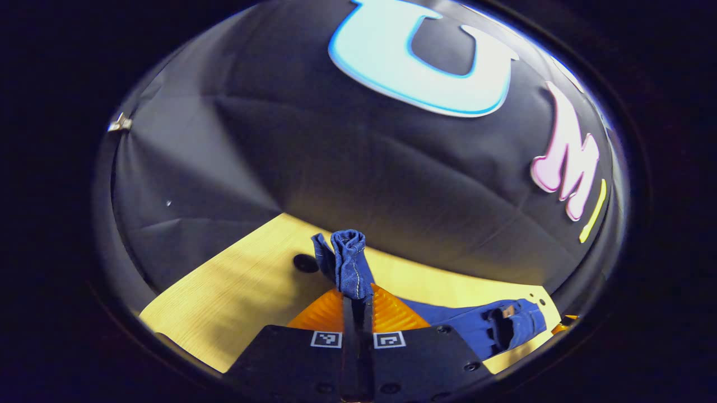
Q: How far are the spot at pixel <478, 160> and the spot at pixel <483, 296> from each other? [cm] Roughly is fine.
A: 42 centimeters
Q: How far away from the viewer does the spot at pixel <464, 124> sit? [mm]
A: 210 millimeters
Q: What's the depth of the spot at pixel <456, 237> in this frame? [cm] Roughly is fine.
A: 33 centimeters
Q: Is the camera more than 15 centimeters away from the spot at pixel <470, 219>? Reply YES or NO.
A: YES
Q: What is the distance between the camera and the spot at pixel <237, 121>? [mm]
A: 260 millimeters
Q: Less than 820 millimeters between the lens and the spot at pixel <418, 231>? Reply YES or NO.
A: YES
